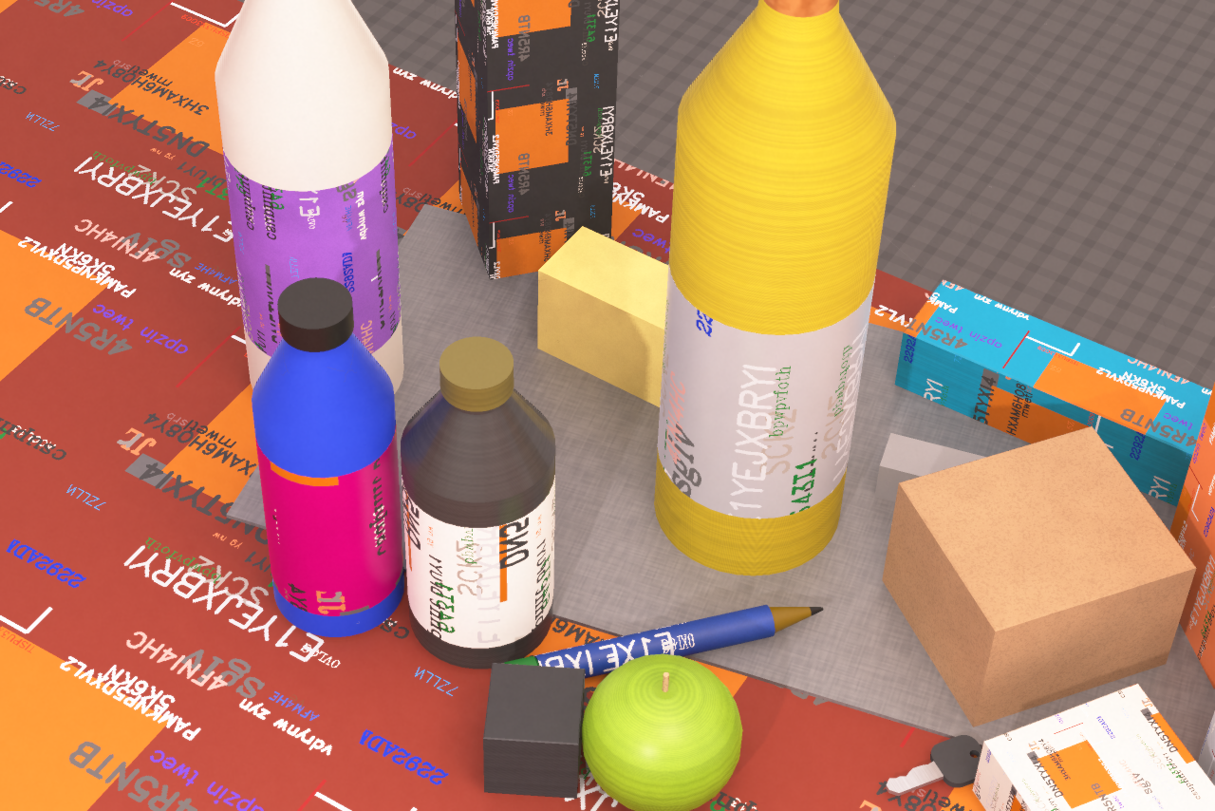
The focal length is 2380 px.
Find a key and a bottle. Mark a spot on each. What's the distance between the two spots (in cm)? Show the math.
Key: pixel (943, 766), depth ~ 101.9 cm
Bottle: pixel (478, 512), depth ~ 97.7 cm
Difference across the image ~ 22.6 cm
Depth difference = 101.9 - 97.7 = 4.2 cm
Total distance = sqrt(difference across the image**2 + depth difference**2) = sqrt(22.6**2 + 4.2**2) = 23.0 cm
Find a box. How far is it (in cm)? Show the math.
Position in the image: (1035, 575)
Edges: (904, 615), (1167, 529)
Apparent span = sqrt((1167 - 904)**2 + (615 - 529)**2) = 277 px
Physical span ~ 12.3 cm
Distance from the camera = focal length * physical span / apparent span = 2380 * 12.3 / 277 = 105.7 cm
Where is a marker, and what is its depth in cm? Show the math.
Position in the image: (675, 639)
Edges: (559, 667), (823, 608)
Apparent span = sqrt((823 - 559)**2 + (667 - 608)**2) = 271 px
Physical span ~ 12.4 cm
Distance from the camera = focal length * physical span / apparent span = 2380 * 12.4 / 271 = 108.9 cm
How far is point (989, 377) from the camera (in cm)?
114.2
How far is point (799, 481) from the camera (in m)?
1.052
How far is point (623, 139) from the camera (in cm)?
260.1
